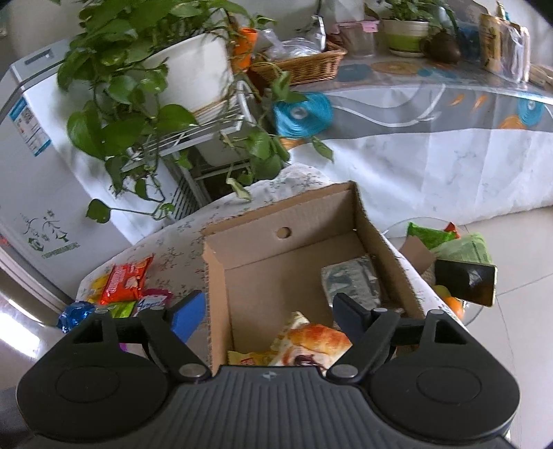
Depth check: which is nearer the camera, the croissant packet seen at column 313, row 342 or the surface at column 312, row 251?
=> The croissant packet seen at column 313, row 342.
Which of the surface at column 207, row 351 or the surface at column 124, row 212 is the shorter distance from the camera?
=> The surface at column 207, row 351.
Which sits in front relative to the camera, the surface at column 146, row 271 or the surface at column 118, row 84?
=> The surface at column 118, row 84.
